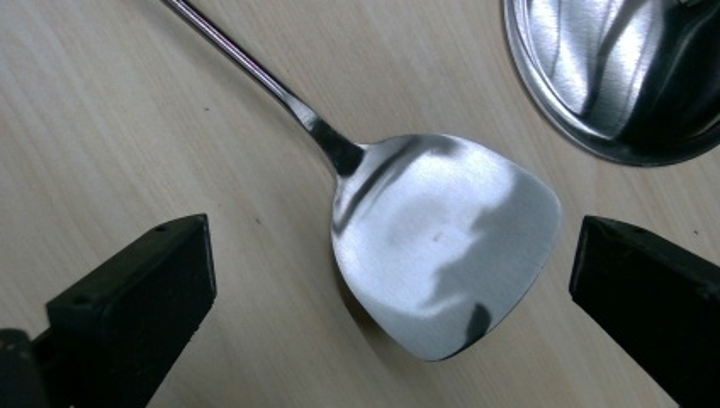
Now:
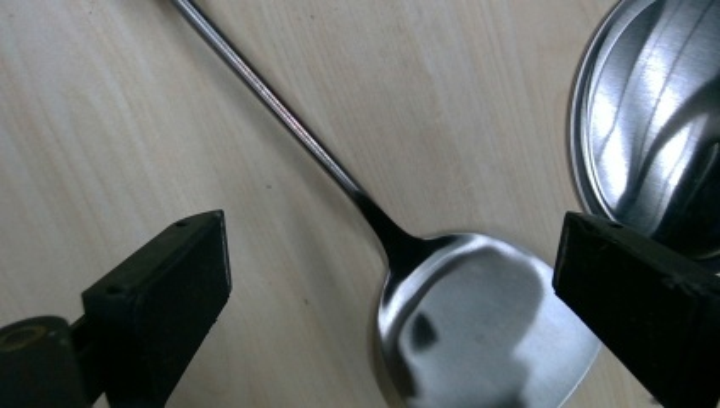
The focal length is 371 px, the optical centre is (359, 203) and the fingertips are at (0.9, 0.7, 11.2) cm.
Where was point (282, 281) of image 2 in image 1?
[231, 201]
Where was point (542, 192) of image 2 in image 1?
[488, 91]
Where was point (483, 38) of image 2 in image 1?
out of view
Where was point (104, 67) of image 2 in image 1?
[33, 8]
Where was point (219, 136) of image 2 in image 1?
[153, 65]
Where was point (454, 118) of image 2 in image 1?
[383, 24]
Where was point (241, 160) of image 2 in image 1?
[177, 87]
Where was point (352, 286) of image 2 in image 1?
[302, 201]
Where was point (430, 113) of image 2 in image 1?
[358, 21]
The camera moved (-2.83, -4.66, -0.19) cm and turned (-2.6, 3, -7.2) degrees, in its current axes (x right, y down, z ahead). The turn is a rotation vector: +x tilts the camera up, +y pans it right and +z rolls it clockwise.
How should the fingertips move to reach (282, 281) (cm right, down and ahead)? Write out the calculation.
In image 1: (231, 201)
Lens distortion: small
With the camera's turn undone = (231, 201) rotated by (2.6, -3, 7.2) degrees = (211, 166)
Shift in y = 166 - 281 = -115 px
Pixels from centre = 166 - 203 = -37 px
Depth = (focal length * move down - pixels from centre * move ahead) / shift = (371 * (-4.66) - (-37) * (-0.19)) / (-115) = (-1728.86 - 7.03) / (-115) = -1735.89 / (-115) = 15.1 cm
Right of the camera = (x - centre x) * depth / focal length = (282 - 359) * 15.1 / 371 = -3.1 cm
Down from the camera = (y - centre y) * depth / focal length = (281 - 203) * 15.1 / 371 = 3.2 cm
Offset = (right, down, depth) - fingertips = (-3.1, 3.2, 15.1) - (0.9, 0.7, 11.2) = (-4.0, 2.5, 3.9) cm
Between the fingers? no
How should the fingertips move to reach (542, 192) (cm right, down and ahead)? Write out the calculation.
In image 1: (488, 91)
Lens distortion: small
With the camera's turn undone = (488, 91) rotated by (2.6, -3, 7.2) degrees = (482, 90)
Shift in y = 90 - 192 = -102 px
Pixels from centre = 90 - 203 = -113 px
Depth = (focal length * move down - pixels from centre * move ahead) / shift = (371 * (-4.66) - (-113) * (-0.19)) / (-102) = (-1728.86 - 21.47) / (-102) = -1750.33 / (-102) = 17.2 cm
Right of the camera = (x - centre x) * depth / focal length = (542 - 359) * 17.2 / 371 = 8.5 cm
Down from the camera = (y - centre y) * depth / focal length = (192 - 203) * 17.2 / 371 = -0.5 cm
Offset = (right, down, depth) - fingertips = (8.5, -0.5, 17.2) - (0.9, 0.7, 11.2) = (7.6, -1.2, 6.0) cm
Between the fingers? no
